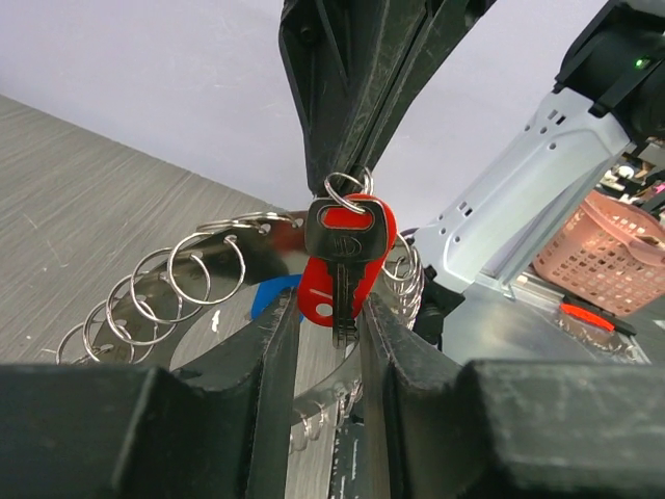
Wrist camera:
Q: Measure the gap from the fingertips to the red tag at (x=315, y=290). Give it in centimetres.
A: 1.4
